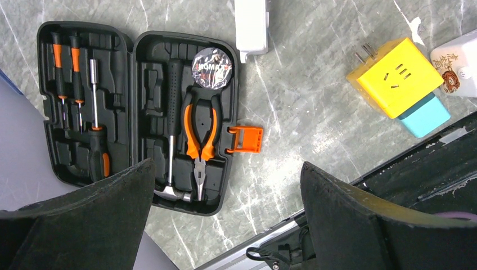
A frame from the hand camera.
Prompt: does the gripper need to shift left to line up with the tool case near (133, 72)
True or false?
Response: True.

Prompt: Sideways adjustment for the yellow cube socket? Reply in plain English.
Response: The TCP must translate sideways to align with the yellow cube socket, by 164 millimetres right.

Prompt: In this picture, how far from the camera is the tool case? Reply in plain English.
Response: The range from the camera to the tool case is 324 millimetres.

